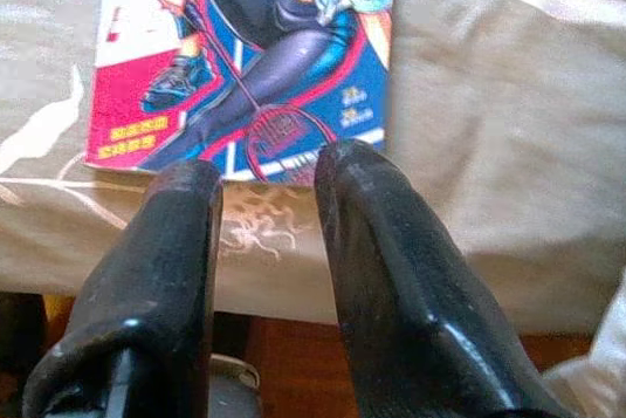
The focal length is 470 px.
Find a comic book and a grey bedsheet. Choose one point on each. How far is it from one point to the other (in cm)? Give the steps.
Comic book: at (243, 40), depth ≈ 23.2 cm
Grey bedsheet: at (514, 63), depth ≈ 23.9 cm
Offset in the image plane ≈ 14.0 cm
Depth offset = 23.9 - 23.2 = 0.7 cm
Total distance = √(offset in the image plane² + depth offset²) = √(14.0² + 0.7²) = 14.0 cm
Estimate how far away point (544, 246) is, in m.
0.240
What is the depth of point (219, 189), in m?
0.088
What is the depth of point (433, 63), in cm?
24.0
